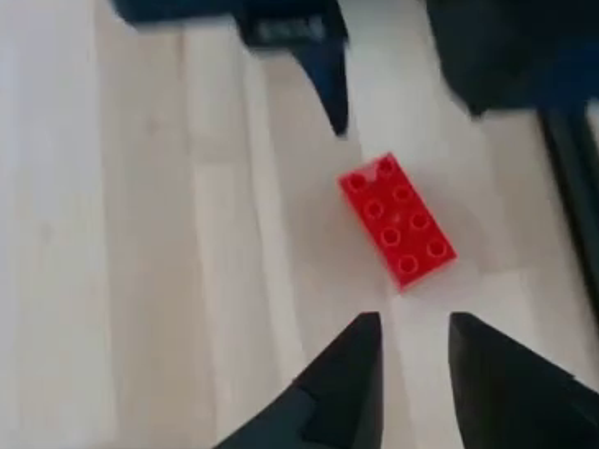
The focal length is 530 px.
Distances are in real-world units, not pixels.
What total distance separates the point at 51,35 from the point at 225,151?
13.8cm

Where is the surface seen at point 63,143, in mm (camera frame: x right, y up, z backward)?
(-134, 46, -330)

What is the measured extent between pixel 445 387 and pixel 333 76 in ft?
0.533

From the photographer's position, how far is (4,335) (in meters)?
0.298

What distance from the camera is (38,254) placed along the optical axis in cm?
31.0

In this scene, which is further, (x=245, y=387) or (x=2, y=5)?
(x=2, y=5)

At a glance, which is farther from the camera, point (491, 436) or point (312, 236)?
point (312, 236)

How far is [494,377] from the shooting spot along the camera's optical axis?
0.081m

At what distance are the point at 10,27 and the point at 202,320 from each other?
0.742 ft

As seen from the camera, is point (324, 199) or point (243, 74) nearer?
point (324, 199)

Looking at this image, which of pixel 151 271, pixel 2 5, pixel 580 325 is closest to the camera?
pixel 580 325

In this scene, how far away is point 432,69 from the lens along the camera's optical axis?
0.313 m

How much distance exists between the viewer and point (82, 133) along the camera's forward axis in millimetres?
330

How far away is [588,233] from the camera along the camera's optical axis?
0.258 meters

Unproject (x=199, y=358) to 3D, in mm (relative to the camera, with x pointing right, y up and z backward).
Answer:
(-50, -69, -280)

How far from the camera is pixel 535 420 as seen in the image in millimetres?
66

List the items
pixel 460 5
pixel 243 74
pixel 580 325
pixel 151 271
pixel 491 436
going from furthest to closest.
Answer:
pixel 243 74, pixel 151 271, pixel 580 325, pixel 460 5, pixel 491 436

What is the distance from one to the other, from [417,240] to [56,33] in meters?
0.258

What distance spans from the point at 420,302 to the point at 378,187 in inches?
2.53

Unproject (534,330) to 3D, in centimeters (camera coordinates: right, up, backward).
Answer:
(12.1, -5.4, -25.9)

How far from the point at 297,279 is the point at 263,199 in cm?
5.0

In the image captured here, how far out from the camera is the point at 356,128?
308 mm

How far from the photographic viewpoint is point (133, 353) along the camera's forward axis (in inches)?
11.25
